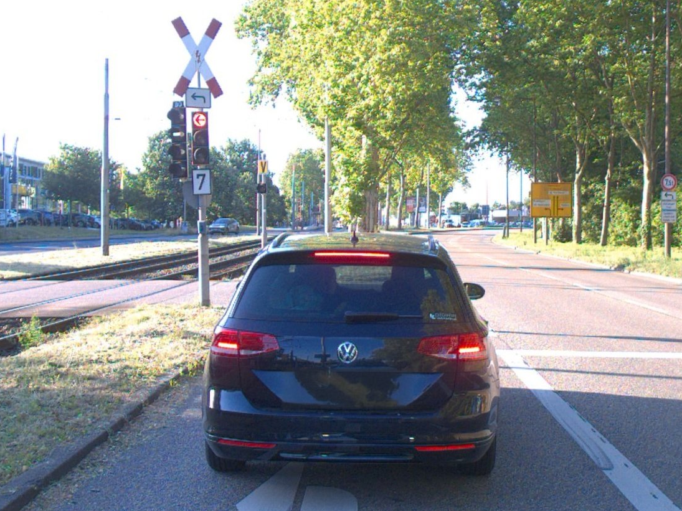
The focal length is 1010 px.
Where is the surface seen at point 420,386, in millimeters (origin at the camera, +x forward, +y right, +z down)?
(5389, 428, 667)

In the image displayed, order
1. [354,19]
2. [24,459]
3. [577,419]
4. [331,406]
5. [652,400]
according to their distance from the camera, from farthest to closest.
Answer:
1. [354,19]
2. [652,400]
3. [577,419]
4. [24,459]
5. [331,406]

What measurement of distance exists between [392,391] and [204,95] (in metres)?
11.5

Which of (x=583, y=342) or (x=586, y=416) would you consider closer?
(x=586, y=416)

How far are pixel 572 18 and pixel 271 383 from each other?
45.9 m

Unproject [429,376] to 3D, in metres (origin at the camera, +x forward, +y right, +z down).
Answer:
(5.36, 0.47, 0.62)

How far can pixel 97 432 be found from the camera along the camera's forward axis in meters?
7.00

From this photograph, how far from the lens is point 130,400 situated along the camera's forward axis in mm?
8208

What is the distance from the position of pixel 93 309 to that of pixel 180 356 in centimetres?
737

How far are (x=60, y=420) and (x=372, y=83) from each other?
31.1 metres

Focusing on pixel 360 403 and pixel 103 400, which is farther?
pixel 103 400

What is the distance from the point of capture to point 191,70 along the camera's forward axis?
1610 cm

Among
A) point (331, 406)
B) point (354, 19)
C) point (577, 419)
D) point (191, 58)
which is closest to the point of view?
point (331, 406)

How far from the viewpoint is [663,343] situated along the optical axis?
1325 centimetres

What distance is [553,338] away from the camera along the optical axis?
1370 centimetres

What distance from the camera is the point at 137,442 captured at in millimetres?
7114

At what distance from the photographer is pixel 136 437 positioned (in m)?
7.32

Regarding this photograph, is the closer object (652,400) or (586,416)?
(586,416)

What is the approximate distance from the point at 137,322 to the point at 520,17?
4022 centimetres

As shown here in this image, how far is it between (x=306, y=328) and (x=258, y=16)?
55064 millimetres

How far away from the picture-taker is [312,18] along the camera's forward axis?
43.3 meters

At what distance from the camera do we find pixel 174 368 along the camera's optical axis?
32.9 feet

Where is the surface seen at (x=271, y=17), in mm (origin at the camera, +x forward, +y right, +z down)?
(58290, -4006, -13188)
